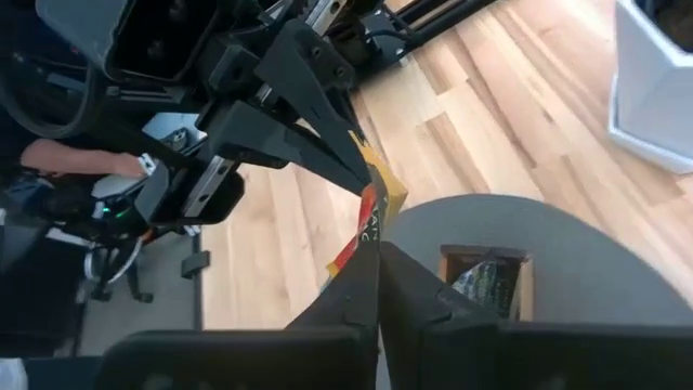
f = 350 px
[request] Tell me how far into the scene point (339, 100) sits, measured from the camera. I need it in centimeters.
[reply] ~17.6 centimeters
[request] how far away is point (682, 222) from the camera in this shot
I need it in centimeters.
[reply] ~29.6 centimeters
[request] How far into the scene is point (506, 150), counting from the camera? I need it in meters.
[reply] ~0.394 meters
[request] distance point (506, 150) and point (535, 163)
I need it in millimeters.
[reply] ~35 millimeters
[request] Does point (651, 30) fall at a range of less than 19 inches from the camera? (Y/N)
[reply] Y
